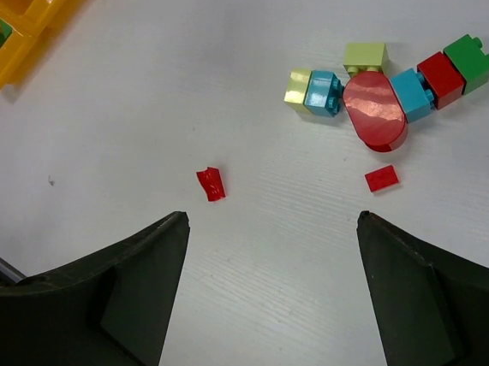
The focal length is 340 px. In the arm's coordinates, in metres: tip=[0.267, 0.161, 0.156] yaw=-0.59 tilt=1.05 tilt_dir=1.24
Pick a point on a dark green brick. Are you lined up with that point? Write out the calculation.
Dark green brick: pixel (474, 64)
Where the gripper would land if lowered straight down: (350, 220)
Offset right in the picture: about 0.100 m
Offset up in the picture: about 0.109 m
Picture right, in the arm's axes = (cos(yaw), sin(yaw)) = (cos(-0.59), sin(-0.59)) = (0.831, -0.556)
Picture up, in the arm's axes = (-sin(yaw), cos(yaw)) = (0.556, 0.831)
Move = offset right * picture right + offset up * picture up = 0.100 * (0.831, -0.556) + 0.109 * (0.556, 0.831) = (0.144, 0.035) m
Goal = tip + move = (0.267, 0.161) + (0.144, 0.035) = (0.411, 0.196) m
Distance to move = sqrt(0.144^2 + 0.035^2) = 0.148 m
Lined up (within 0.02 m)? 0.148 >= 0.02, so no
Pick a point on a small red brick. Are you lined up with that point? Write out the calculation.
Small red brick: pixel (381, 178)
Where the gripper would land if lowered straight down: (350, 220)
Offset right in the picture: about 0.028 m
Offset up in the picture: about 0.035 m
Picture right, in the arm's axes = (cos(yaw), sin(yaw)) = (cos(-0.59), sin(-0.59)) = (0.831, -0.556)
Picture up, in the arm's axes = (-sin(yaw), cos(yaw)) = (0.556, 0.831)
Move = offset right * picture right + offset up * picture up = 0.028 * (0.831, -0.556) + 0.035 * (0.556, 0.831) = (0.043, 0.014) m
Goal = tip + move = (0.267, 0.161) + (0.043, 0.014) = (0.310, 0.175) m
Distance to move = sqrt(0.043^2 + 0.014^2) = 0.045 m
Lined up (within 0.02 m)? 0.045 >= 0.02, so no
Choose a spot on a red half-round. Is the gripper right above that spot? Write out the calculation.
Red half-round: pixel (378, 117)
Where the gripper would land if lowered straight down: (350, 220)
Offset right in the picture: about 0.031 m
Offset up in the picture: about 0.079 m
Picture right, in the arm's axes = (cos(yaw), sin(yaw)) = (cos(-0.59), sin(-0.59)) = (0.831, -0.556)
Picture up, in the arm's axes = (-sin(yaw), cos(yaw)) = (0.556, 0.831)
Move = offset right * picture right + offset up * picture up = 0.031 * (0.831, -0.556) + 0.079 * (0.556, 0.831) = (0.070, 0.048) m
Goal = tip + move = (0.267, 0.161) + (0.070, 0.048) = (0.337, 0.209) m
Distance to move = sqrt(0.070^2 + 0.048^2) = 0.085 m
Lined up (within 0.02 m)? 0.085 >= 0.02, so no
